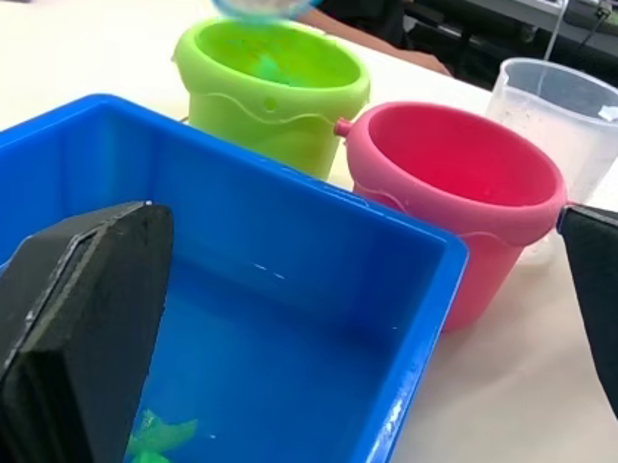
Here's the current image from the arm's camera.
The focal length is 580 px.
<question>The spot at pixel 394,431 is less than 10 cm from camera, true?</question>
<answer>No.</answer>
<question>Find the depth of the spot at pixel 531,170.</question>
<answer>The spot at pixel 531,170 sits about 30.6 cm away.</answer>
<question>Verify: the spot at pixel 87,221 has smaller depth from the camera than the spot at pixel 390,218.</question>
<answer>Yes.</answer>
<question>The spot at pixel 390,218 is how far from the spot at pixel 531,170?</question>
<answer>Best guess: 10.9 cm.</answer>
